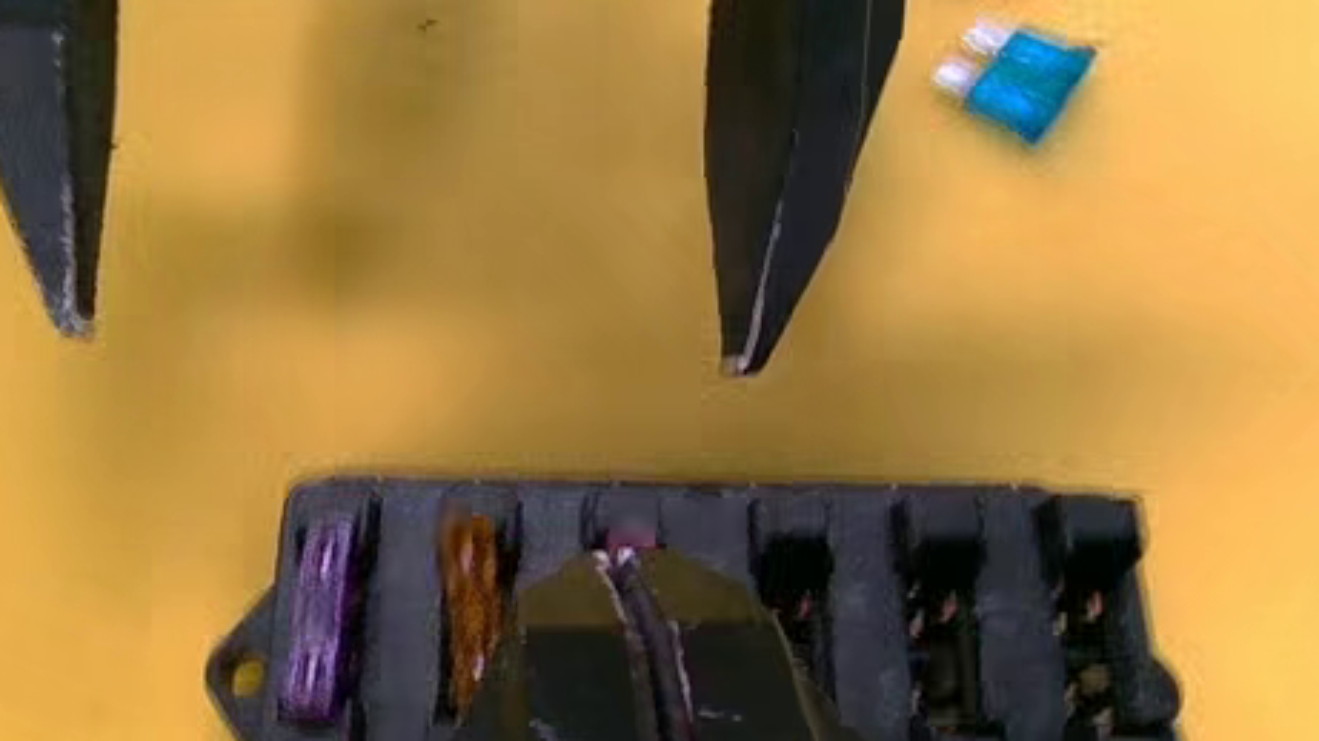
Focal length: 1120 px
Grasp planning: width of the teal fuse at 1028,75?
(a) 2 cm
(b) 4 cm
(a) 2 cm
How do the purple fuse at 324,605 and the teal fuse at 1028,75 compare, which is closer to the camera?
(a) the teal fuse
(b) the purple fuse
(b) the purple fuse
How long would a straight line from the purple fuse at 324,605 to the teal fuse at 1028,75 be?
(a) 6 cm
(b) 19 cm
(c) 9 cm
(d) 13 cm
(d) 13 cm
